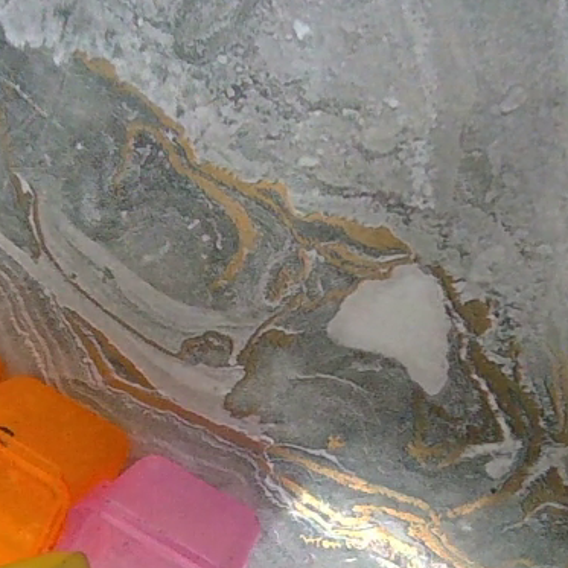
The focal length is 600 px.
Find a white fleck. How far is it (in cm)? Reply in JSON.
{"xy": [393, 319], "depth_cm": 9.8}
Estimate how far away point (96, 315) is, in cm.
10.8
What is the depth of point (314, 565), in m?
0.112
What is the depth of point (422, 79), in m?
0.088
